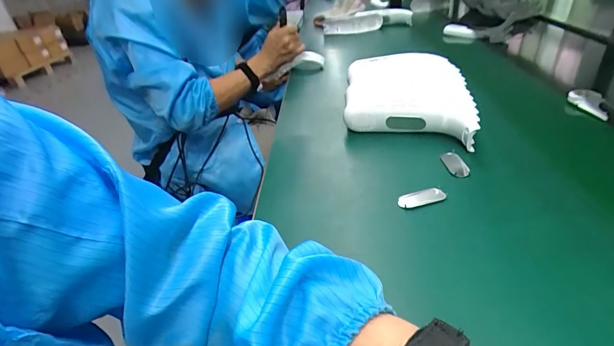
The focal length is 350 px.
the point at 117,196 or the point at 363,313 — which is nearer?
the point at 363,313

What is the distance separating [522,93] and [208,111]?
103.2 centimetres

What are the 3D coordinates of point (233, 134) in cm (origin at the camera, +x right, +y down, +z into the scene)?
(-19.6, -10.3, 93.6)

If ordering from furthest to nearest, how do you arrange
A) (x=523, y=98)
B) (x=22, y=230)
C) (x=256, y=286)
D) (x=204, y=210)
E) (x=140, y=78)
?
(x=523, y=98) > (x=140, y=78) > (x=204, y=210) > (x=256, y=286) > (x=22, y=230)

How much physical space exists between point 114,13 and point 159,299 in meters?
0.656

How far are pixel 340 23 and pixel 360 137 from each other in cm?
66.6

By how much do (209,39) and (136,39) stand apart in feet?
0.682

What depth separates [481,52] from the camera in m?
1.036

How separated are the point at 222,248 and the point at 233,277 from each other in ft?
0.073

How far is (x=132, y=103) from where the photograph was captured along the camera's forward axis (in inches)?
33.07

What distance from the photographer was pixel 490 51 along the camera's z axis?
1.033 m

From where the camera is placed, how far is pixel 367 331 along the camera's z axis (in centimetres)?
19.7

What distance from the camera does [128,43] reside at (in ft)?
2.259

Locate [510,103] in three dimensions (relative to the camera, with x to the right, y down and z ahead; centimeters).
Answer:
(70.3, -24.1, 120.7)

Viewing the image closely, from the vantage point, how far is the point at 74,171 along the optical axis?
0.211m

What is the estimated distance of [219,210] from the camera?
28.7 centimetres

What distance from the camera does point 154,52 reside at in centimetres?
68.2

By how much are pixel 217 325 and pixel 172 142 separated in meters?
0.718

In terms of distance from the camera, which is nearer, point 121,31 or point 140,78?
point 121,31

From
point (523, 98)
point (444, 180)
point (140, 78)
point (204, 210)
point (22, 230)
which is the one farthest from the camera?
point (523, 98)

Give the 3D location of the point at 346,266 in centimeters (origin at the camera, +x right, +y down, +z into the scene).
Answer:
(2.7, 6.4, 23.9)

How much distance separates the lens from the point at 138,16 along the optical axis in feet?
2.252
